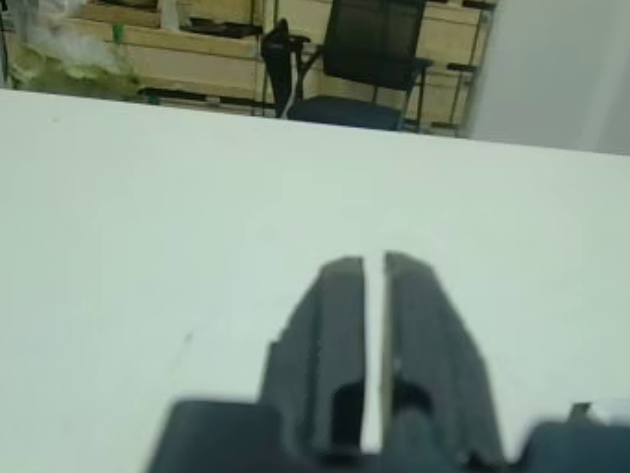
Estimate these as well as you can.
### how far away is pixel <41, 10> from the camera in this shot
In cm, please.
approximately 242.7 centimeters

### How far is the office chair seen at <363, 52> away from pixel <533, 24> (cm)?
approximately 84.5 centimeters

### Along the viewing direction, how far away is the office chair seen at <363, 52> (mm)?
approximately 2479 millimeters

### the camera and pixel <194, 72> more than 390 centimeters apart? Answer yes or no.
no

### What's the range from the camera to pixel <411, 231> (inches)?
approximately 16.6 inches

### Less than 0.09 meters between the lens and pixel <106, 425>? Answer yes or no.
no

